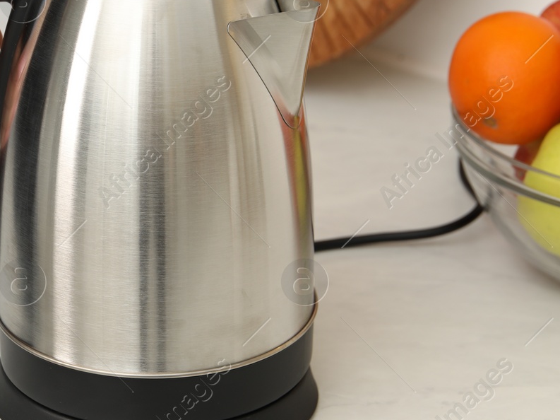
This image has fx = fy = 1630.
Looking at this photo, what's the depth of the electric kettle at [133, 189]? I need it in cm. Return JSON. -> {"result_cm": 64.3}
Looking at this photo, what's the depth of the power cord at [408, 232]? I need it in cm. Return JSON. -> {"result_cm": 85.4}
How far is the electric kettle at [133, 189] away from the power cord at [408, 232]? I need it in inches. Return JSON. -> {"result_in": 10.0}
